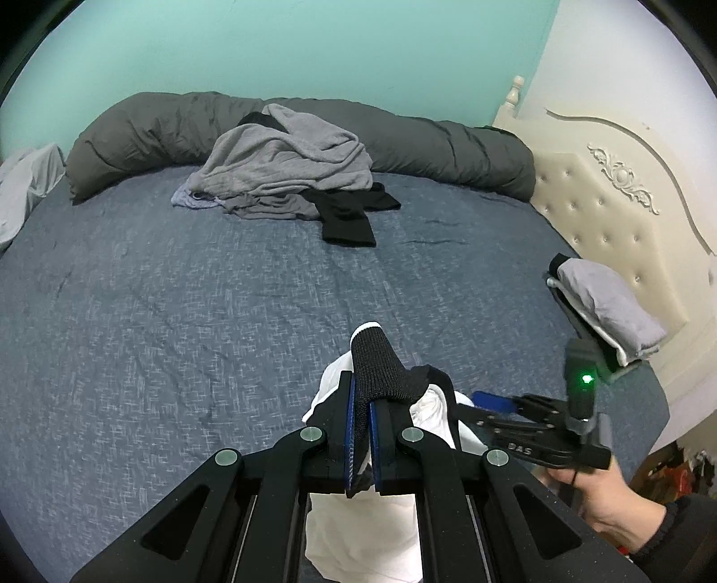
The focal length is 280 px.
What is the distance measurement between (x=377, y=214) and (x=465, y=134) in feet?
1.766

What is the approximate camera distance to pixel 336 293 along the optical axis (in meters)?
0.422

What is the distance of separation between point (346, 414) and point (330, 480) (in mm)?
26

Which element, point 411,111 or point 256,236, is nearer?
point 256,236

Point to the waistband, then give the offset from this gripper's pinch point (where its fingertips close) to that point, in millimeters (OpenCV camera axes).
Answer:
(377, 363), offset (8, -10, -16)

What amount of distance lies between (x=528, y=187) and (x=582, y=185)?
0.224 m

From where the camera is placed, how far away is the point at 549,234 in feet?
2.517

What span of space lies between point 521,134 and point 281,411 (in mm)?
1265

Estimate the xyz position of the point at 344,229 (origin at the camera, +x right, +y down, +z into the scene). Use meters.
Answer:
(-0.028, -0.146, 0.517)

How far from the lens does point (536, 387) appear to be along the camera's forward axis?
0.387 metres

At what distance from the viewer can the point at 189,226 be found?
1.425ft

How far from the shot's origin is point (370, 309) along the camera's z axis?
418 mm

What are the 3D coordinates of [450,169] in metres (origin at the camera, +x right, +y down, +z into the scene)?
(0.295, -0.439, 0.780)

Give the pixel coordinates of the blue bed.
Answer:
(179, 314)

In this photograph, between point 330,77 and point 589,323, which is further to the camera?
point 330,77

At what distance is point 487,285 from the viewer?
0.536 m

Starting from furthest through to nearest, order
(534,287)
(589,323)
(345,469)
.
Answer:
(534,287)
(589,323)
(345,469)

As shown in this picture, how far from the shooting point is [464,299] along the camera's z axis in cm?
49.2

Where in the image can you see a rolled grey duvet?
(148, 130)

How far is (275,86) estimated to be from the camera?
0.693 meters

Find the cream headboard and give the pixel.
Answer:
(619, 202)
